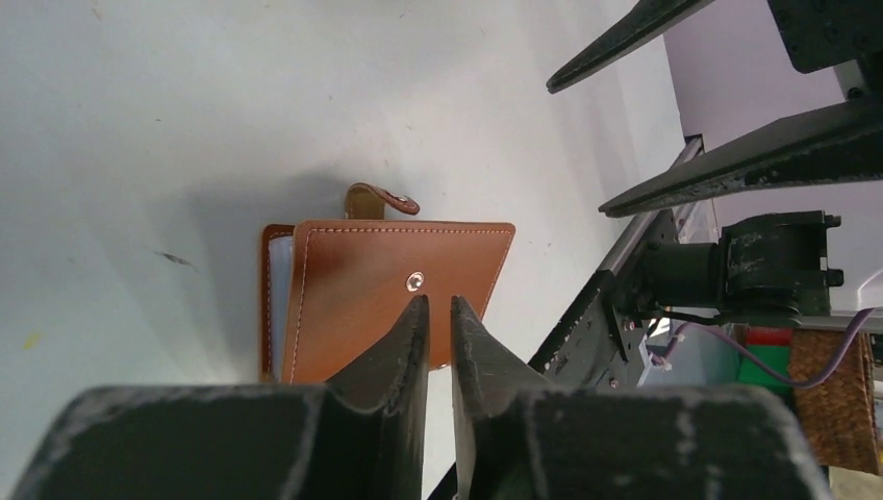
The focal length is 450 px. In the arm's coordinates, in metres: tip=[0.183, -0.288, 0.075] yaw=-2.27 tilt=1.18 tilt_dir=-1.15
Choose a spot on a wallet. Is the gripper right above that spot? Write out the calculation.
Wallet: at (348, 268)
Where the gripper would land: (377, 304)
Error right in the picture: about -0.017 m
Error up in the picture: about 0.013 m
Picture right, in the arm's axes = (cos(yaw), sin(yaw)) = (cos(-2.27), sin(-2.27)) = (-0.644, -0.765)
Picture up, in the arm's axes = (-sin(yaw), cos(yaw)) = (0.765, -0.644)
Move = error right * picture right + error up * picture up = -0.017 * (-0.644, -0.765) + 0.013 * (0.765, -0.644) = (0.021, 0.005) m
New position = tip + move = (0.183, -0.288) + (0.021, 0.005) = (0.204, -0.283) m
Length of the move = sqrt(0.021^2 + 0.005^2) = 0.022 m
Lined up (within 0.02 m)? 0.022 >= 0.02, so no
